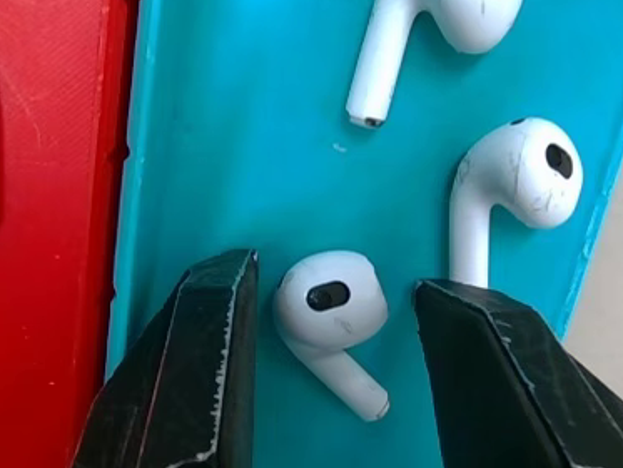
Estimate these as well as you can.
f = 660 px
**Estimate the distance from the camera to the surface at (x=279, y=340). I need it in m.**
0.10 m

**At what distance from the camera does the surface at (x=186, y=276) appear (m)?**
0.09 m

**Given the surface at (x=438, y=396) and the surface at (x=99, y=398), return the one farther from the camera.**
the surface at (x=438, y=396)

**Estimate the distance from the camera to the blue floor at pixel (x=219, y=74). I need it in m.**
0.09 m

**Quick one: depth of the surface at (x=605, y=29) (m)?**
0.10 m

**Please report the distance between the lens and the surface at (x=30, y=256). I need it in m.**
0.10 m

